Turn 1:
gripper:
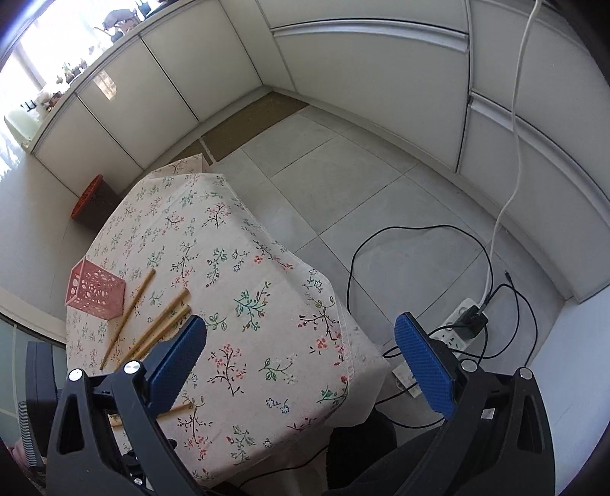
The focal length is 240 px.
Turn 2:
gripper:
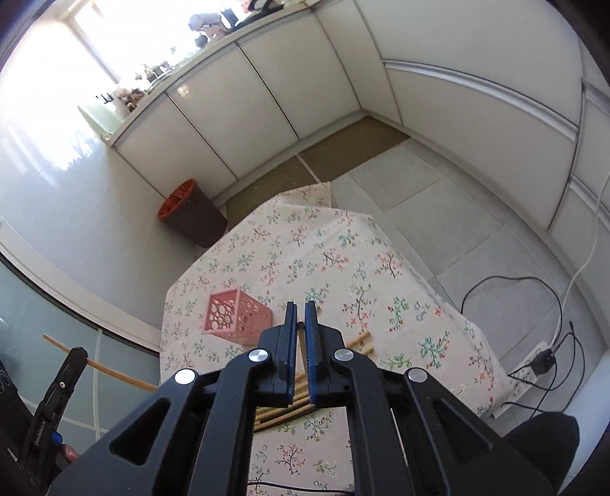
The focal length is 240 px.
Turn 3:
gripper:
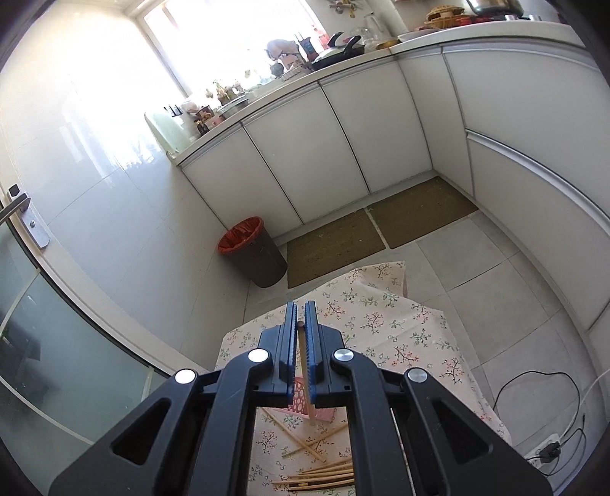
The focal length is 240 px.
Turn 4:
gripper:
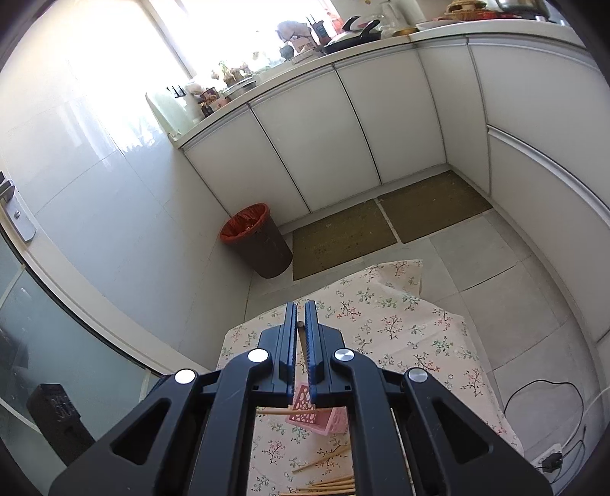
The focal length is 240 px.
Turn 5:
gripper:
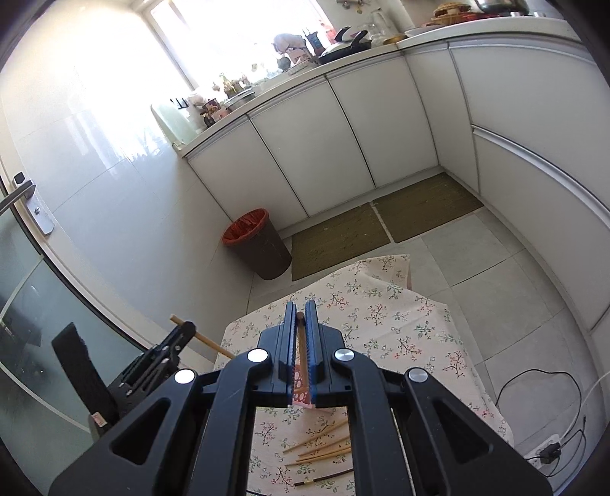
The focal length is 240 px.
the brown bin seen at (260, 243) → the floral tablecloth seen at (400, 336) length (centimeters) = 78.4
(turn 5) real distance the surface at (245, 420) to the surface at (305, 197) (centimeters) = 122.6
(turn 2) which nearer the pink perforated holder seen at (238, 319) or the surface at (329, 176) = pink perforated holder seen at (238, 319)
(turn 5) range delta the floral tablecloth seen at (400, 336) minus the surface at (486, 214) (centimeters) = -37.1
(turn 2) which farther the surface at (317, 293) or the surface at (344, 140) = surface at (344, 140)
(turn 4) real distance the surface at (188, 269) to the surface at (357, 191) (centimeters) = 88.6
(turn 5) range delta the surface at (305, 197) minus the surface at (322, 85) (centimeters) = 38.0
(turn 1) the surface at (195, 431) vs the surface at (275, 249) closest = surface at (195, 431)
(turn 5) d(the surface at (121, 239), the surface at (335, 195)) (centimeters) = 102.8
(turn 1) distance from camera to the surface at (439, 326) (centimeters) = 38.8
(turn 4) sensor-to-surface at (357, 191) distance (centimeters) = 116.7
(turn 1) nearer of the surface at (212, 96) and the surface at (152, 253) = surface at (152, 253)
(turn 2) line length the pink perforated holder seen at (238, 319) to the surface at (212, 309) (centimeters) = 7.0
